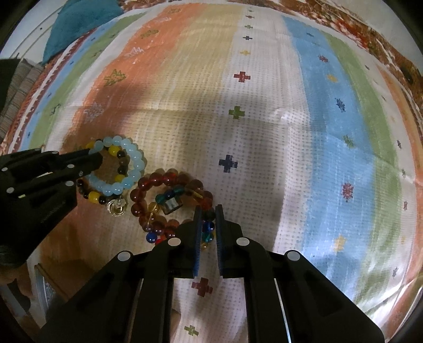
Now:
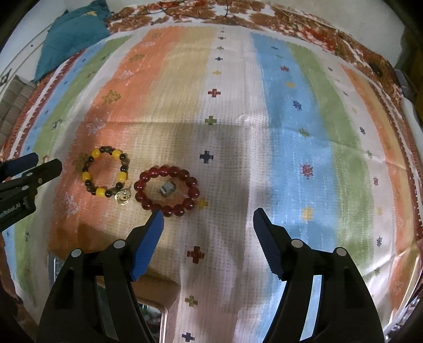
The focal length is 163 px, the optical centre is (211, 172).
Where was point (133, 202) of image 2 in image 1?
[129, 214]
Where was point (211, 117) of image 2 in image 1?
[237, 107]
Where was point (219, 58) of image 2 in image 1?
[247, 37]
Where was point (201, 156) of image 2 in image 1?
[221, 162]
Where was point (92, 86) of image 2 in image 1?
[96, 65]
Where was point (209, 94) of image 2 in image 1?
[236, 77]
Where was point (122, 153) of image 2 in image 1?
[120, 149]
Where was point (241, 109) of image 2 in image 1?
[277, 101]
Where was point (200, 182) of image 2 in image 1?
[217, 198]
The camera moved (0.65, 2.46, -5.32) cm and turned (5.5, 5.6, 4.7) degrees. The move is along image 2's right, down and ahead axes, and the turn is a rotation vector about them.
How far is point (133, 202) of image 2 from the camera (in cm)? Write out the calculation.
Match in image 1: (129, 214)
Lens distortion: too large to triangulate
Depth by eye: about 17.8 cm
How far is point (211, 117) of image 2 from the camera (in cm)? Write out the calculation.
Match in image 1: (237, 107)
Lens distortion: too large to triangulate
Depth by eye: about 22.0 cm
